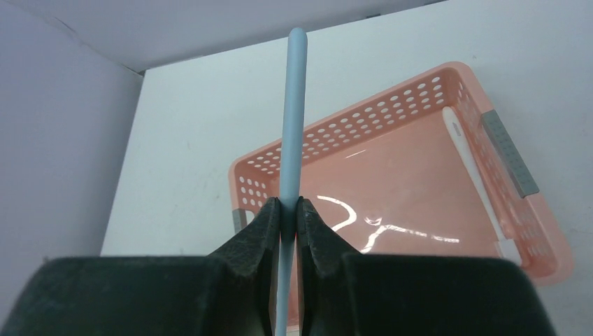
The real-world distance between the spot at <275, 206> and the spot at <287, 198> is approximately 0.7 cm.
The estimated depth of the spot at <442, 281> from the camera is 3.2 cm.
The range offset of the spot at <197, 134> beyond the spot at <487, 303> is 54.0 cm.
As the crow flies, the spot at <487, 303> to the spot at <442, 281> is 0.5 cm.
